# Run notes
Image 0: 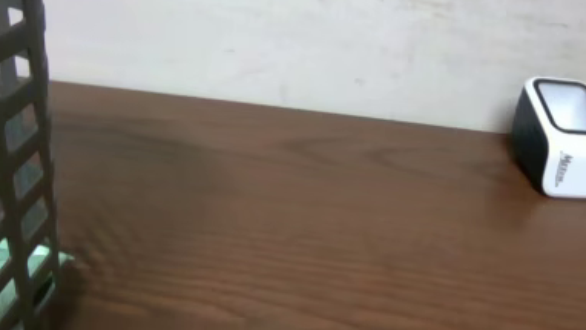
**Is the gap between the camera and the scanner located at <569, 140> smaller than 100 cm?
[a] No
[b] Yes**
[b]

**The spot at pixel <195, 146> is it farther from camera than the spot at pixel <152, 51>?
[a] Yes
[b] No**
[b]

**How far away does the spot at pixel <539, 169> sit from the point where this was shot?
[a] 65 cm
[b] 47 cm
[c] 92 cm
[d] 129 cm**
[b]

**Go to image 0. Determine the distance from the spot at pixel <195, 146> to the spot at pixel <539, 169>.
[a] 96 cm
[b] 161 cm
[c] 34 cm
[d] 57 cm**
[c]

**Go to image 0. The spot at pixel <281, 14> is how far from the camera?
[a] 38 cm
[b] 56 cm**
[b]

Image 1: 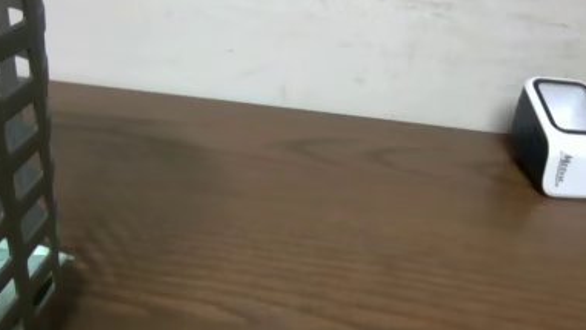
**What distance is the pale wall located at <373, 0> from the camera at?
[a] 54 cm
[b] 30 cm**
[a]

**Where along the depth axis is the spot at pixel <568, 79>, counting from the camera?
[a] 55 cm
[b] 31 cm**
[a]

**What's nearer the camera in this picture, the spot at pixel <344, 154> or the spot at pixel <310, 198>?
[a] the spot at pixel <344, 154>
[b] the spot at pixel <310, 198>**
[b]

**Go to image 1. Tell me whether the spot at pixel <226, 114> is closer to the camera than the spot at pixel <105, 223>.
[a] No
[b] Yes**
[a]

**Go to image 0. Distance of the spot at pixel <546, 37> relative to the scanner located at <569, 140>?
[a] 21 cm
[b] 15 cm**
[b]

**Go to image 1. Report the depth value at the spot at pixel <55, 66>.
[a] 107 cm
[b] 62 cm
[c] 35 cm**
[b]

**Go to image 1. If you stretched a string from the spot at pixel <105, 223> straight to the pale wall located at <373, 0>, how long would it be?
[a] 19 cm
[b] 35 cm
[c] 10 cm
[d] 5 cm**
[b]

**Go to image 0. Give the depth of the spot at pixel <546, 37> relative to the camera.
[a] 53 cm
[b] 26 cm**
[a]

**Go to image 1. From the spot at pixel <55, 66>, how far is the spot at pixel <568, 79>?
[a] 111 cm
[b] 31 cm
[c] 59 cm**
[c]

